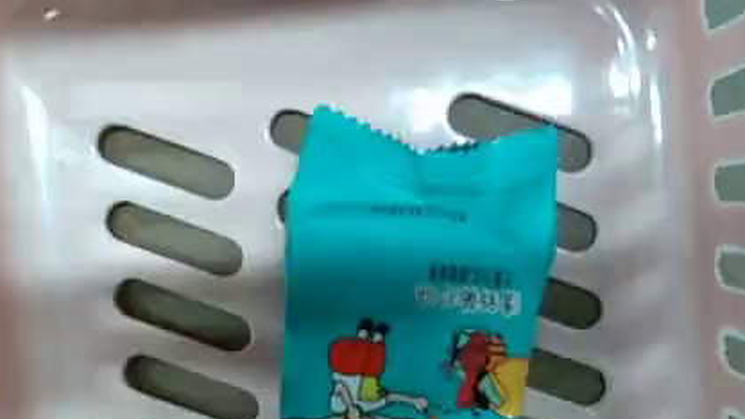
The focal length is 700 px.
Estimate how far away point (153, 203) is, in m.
0.161
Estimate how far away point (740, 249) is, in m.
0.128
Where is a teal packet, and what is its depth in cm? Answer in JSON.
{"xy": [419, 249], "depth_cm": 12.8}
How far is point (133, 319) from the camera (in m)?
0.164
